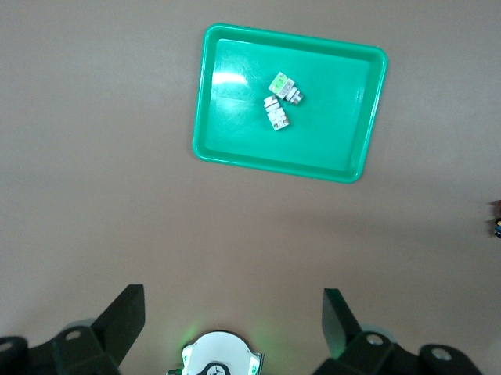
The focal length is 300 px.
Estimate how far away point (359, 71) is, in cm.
56.9
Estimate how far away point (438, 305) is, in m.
0.680
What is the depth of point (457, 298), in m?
0.674
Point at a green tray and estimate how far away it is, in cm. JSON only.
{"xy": [338, 76], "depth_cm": 57.3}
